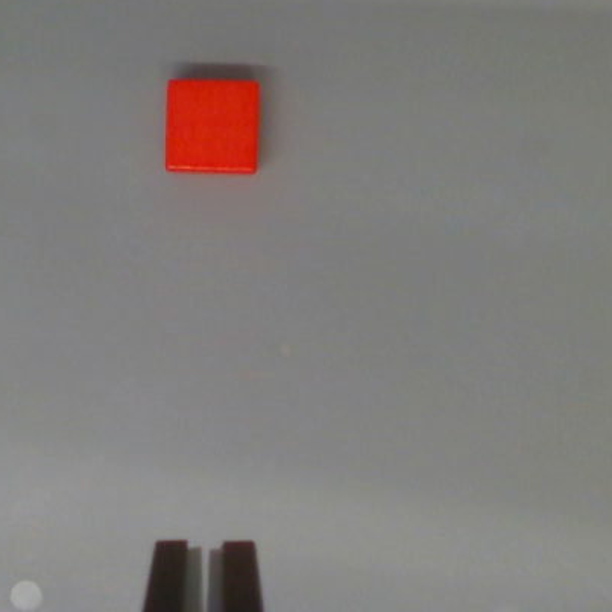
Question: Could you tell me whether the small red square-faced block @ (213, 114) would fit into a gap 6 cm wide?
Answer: Yes

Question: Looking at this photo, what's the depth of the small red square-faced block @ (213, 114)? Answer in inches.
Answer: About 17.5 in

